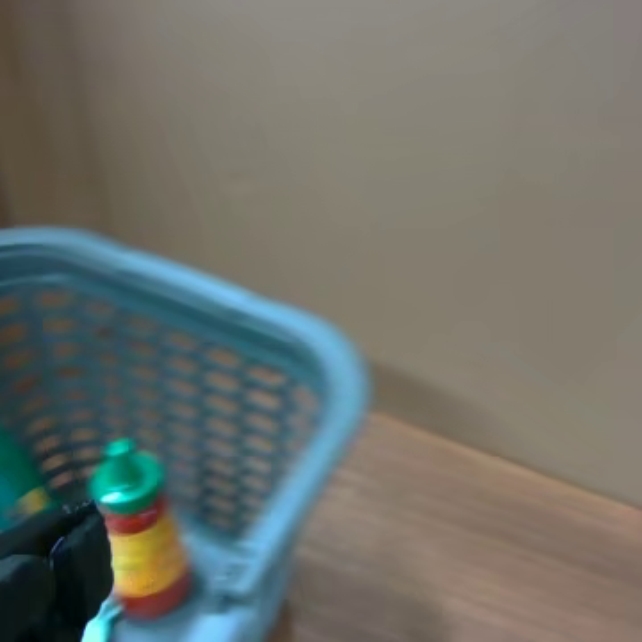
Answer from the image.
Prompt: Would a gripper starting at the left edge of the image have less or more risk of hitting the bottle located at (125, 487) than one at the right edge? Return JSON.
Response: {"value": "more"}

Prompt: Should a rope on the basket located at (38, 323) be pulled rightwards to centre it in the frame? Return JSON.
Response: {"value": "yes"}

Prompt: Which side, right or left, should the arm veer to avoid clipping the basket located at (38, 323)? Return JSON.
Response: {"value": "right"}

